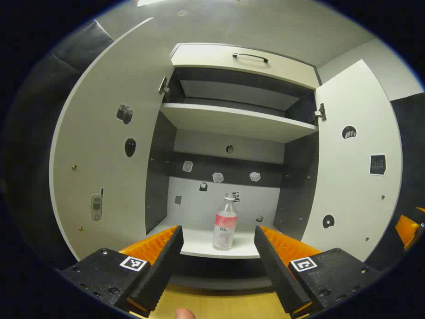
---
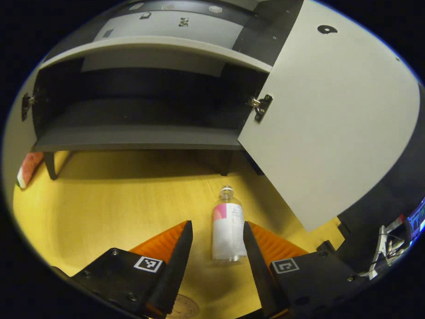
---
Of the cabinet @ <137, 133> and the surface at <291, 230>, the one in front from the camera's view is the cabinet @ <137, 133>.
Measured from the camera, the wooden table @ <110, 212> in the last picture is 22.4 centimeters away.
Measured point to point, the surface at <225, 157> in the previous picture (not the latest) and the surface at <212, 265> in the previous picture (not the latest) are 52.1 centimeters apart.
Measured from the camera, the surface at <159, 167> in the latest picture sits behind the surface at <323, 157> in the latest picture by 21.1 centimeters.
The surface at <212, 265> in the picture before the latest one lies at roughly 45.7 centimeters from the camera.
